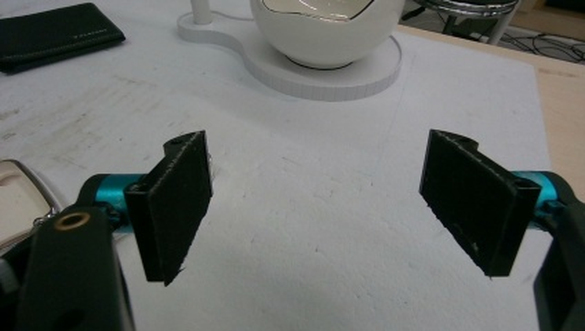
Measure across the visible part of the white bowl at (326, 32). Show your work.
Real size ≈ 10.6 cm
Edge pixels: (264, 34), (389, 34)
Size in pixels = 389 - 264 = 125 px
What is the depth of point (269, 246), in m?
0.171
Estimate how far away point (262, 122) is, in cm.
24.4
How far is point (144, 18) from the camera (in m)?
0.373
